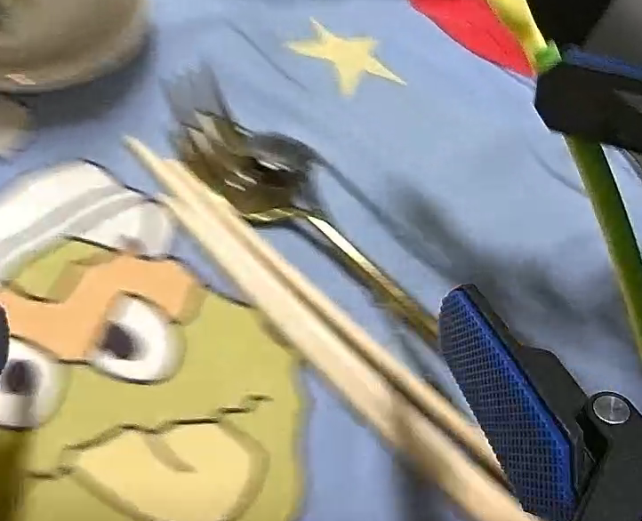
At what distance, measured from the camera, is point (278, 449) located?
14.7 centimetres

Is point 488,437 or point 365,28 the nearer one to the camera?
point 488,437

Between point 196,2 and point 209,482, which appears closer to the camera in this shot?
point 209,482

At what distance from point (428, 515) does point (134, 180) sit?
142mm

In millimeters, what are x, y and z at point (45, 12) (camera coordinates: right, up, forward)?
(-81, 72, 136)

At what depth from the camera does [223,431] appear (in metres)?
0.145

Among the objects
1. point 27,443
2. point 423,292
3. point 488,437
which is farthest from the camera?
point 423,292

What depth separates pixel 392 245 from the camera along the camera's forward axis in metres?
0.194

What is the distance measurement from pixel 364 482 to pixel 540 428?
8.0 cm

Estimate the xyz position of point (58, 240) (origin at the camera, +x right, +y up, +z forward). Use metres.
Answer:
(-0.079, 0.004, 0.154)

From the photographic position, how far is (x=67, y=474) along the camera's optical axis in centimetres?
12.4

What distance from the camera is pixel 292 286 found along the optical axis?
0.564 ft

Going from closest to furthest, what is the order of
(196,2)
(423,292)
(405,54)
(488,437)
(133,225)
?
1. (488,437)
2. (133,225)
3. (423,292)
4. (196,2)
5. (405,54)

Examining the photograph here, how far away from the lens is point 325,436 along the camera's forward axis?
0.502ft

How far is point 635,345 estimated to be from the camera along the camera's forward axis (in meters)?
0.209

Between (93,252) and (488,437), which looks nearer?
(488,437)

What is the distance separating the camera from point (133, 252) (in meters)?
0.161

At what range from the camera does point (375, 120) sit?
0.222 metres

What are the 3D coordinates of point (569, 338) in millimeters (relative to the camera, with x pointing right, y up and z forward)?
(97, -34, 199)

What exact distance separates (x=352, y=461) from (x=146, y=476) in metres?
0.057

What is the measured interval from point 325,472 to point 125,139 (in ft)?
0.421

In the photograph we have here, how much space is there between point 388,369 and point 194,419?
5.9cm
